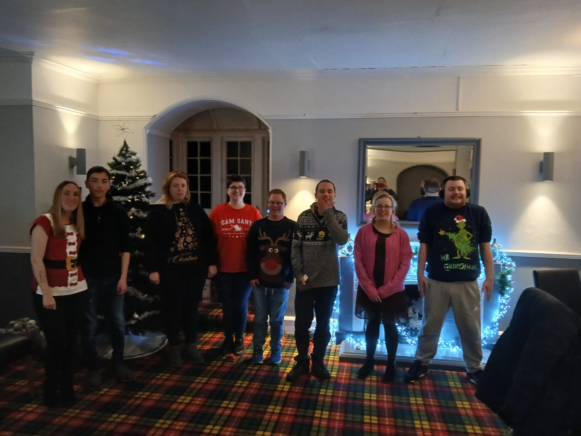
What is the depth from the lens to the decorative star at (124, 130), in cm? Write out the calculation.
Edges: (116, 135), (131, 129)
Physical size parallel to the image plane: about 14.8 cm
Size in pixels = sqrt((131 - 116)^2 + (135 - 129)^2) = 16 px
Focal length: about 440 px
Distance from the camera = focal length * physical size / size in pixels = 440 * 14.8 / 16 = 407.0 cm
